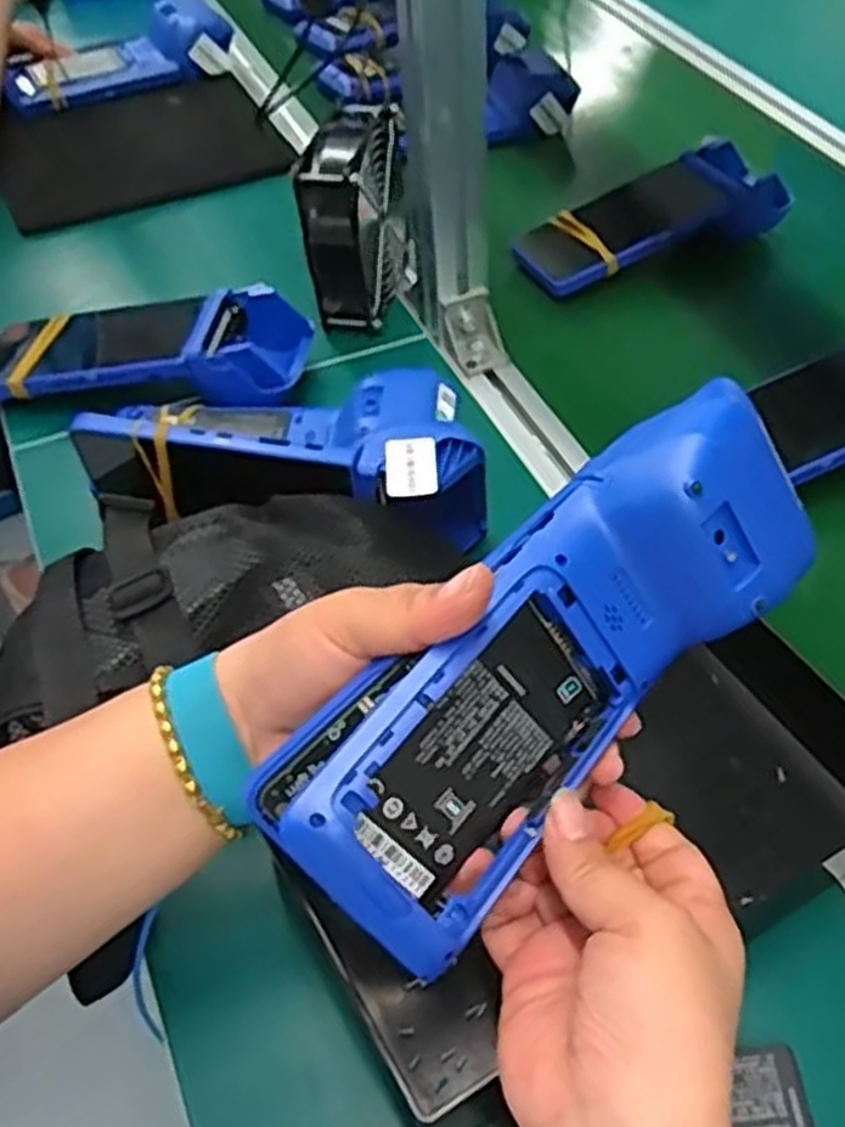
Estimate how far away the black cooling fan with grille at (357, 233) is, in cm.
69.8
